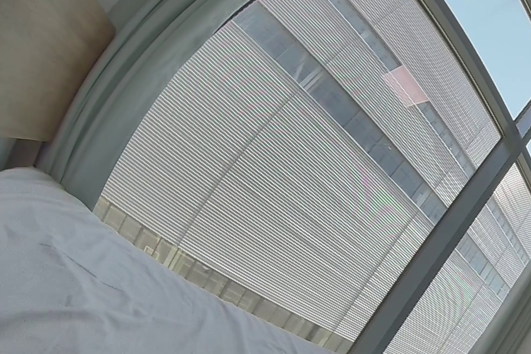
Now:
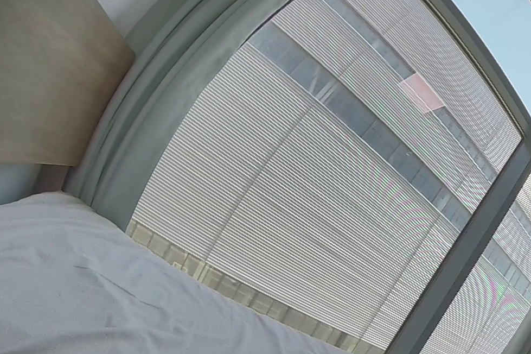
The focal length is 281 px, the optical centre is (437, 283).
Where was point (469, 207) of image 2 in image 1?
[447, 204]
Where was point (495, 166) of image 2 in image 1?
[475, 165]
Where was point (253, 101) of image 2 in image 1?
[229, 83]
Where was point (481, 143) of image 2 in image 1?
[463, 140]
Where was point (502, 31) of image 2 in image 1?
[489, 29]
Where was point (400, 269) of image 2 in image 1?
[370, 262]
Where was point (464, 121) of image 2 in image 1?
[443, 116]
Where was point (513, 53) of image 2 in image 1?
[499, 52]
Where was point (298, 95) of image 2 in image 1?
[282, 81]
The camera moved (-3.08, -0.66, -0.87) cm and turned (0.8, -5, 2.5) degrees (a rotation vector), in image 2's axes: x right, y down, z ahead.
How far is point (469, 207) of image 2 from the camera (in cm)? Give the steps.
Same point in image 1: (447, 204)
Lens distortion: small
Without the rotation = (447, 204) rotated by (-0.8, 5, -2.5) degrees = (468, 207)
Disparity in x = 468 - 469 = -1 px, too small to triangulate
Depth: about 161.4 cm
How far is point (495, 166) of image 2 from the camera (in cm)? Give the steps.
Same point in image 1: (475, 165)
Lens distortion: too large to triangulate
Depth: about 164.6 cm
